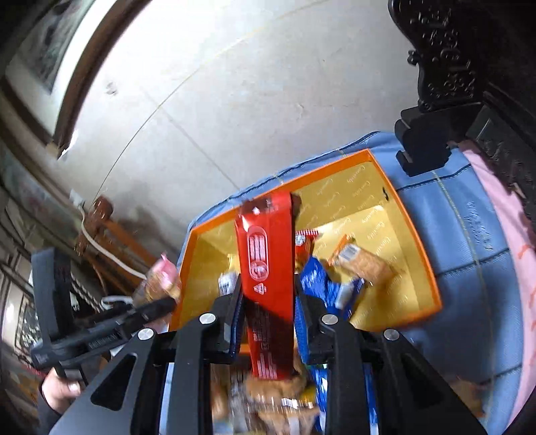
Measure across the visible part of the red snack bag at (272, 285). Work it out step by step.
Physical size ≈ 2.4 cm
Opposite edges: (242, 287), (293, 285)
Size in pixels = √((293 − 242)² + (287 − 285)²) = 51 px
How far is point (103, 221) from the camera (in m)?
0.43
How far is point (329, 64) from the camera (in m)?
0.25
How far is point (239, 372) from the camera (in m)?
0.23
